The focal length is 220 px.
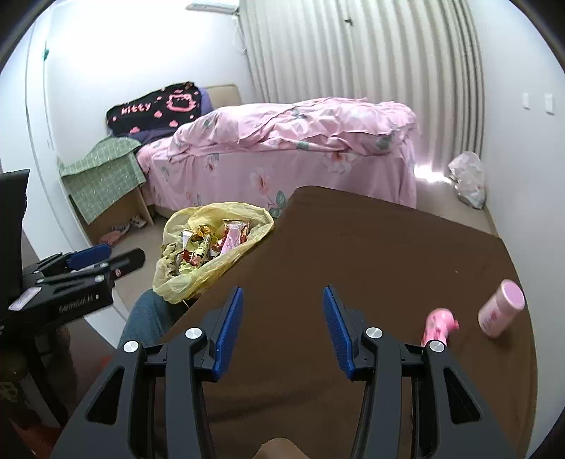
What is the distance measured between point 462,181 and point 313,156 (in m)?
1.510

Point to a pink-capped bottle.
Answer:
[501,311]

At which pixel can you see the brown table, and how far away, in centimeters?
[370,247], 34.7 centimeters

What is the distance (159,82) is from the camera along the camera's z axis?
4.993ft

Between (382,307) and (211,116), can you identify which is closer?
(382,307)

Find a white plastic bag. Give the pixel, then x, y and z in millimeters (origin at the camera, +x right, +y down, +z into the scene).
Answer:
(466, 177), at (1448, -474, 1224)

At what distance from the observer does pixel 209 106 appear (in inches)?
75.77

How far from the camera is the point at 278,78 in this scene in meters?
2.209

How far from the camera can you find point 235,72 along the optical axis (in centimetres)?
219.8

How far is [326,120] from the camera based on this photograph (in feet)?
1.864

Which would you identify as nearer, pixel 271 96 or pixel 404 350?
pixel 404 350

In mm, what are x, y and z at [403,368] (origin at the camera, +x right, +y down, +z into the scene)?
(45, 50, 62)

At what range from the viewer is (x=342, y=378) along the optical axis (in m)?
0.185

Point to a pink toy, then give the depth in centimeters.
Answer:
[437, 323], 18.7 centimeters

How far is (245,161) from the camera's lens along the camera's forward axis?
2.578 ft

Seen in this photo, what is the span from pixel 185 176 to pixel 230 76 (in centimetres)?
202.6

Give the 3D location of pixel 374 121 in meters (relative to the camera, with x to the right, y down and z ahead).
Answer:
(0.225, -0.285, 0.452)

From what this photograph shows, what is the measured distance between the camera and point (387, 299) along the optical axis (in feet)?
0.853

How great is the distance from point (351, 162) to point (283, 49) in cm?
246.6

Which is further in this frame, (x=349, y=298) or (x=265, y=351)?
(x=349, y=298)

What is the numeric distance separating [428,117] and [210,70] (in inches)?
96.43
